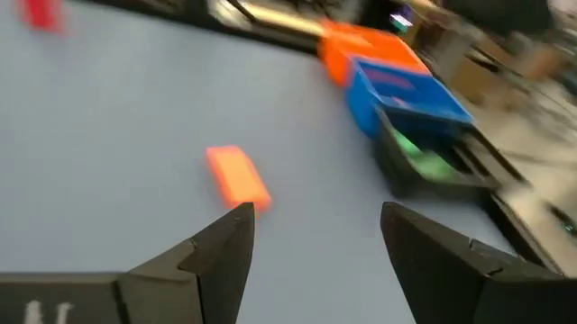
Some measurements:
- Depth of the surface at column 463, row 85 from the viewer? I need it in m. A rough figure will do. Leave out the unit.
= 3.2
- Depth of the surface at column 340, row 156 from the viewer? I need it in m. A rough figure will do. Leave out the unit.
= 0.3
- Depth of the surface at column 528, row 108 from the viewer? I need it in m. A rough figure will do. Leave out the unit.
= 3.4
